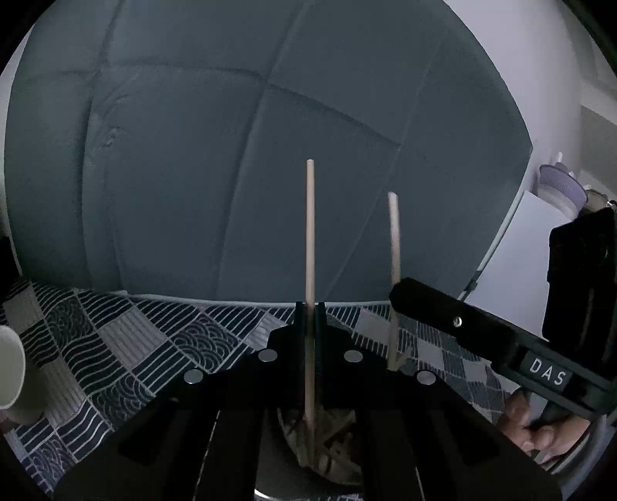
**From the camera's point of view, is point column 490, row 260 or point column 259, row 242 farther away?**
point column 490, row 260

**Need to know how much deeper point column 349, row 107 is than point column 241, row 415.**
approximately 19.4 centimeters

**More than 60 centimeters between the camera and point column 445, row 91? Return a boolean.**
false

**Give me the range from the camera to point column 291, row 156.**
approximately 26.1 centimeters

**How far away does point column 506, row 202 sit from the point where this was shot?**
approximately 52.8 centimeters

